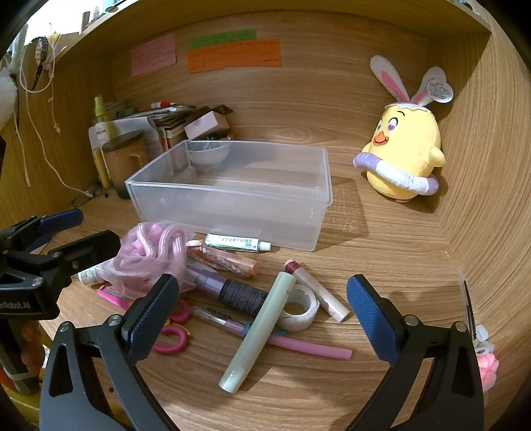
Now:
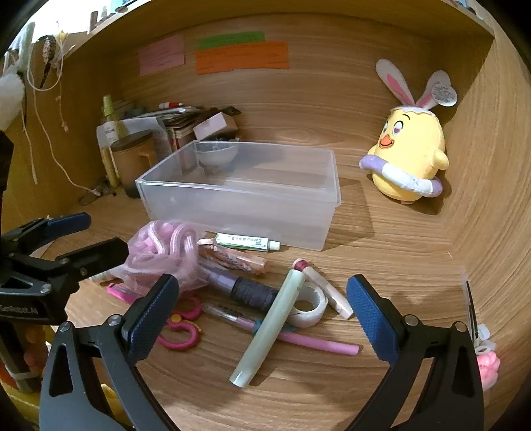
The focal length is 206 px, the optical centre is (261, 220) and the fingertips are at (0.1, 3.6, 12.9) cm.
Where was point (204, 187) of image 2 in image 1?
[195, 188]
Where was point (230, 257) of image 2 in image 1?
[219, 259]
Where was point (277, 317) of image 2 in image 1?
[266, 321]
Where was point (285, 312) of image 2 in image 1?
[275, 316]
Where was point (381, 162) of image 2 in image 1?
[375, 160]
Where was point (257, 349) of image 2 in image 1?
[246, 353]
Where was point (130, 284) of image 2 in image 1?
[118, 287]
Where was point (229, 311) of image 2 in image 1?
[218, 315]
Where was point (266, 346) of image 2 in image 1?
[256, 350]
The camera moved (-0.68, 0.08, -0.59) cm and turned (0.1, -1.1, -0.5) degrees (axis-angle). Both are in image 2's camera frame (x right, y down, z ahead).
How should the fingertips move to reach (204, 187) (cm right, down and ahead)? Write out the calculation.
Match in image 1: (195, 188)
Lens distortion: small
With the camera's turn undone = (195, 188) rotated by (-0.1, 1.1, 0.5) degrees = (200, 188)
Parallax in x = 200 − 204 = -4 px, too small to triangulate
Estimated depth ≈ 22.1 cm
Right of the camera ≈ -6.3 cm
Down from the camera ≈ -3.7 cm
Offset = (right, down, depth) − fingertips = (-6.3, -3.7, 22.1) − (0.1, 3.6, 12.9) = (-6.4, -7.3, 9.2) cm
Between the fingers? no
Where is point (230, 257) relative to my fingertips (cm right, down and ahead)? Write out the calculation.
Match in image 1: (219, 259)
Lens distortion: small
With the camera's turn undone = (219, 259) rotated by (-0.1, 1.1, 0.5) degrees = (223, 259)
Parallax in x = 223 − 230 = -7 px, too small to triangulate
Estimated depth ≈ 21.0 cm
Right of the camera = (x − centre x) × depth ÷ focal length = (230 − 261) × 21.0 ÷ 206 = -3.2 cm
Down from the camera = (y − centre y) × depth ÷ focal length = (257 − 220) × 21.0 ÷ 206 = 3.8 cm
Offset = (right, down, depth) − fingertips = (-3.2, 3.8, 21.0) − (0.1, 3.6, 12.9) = (-3.3, 0.2, 8.1) cm
Between the fingers? no
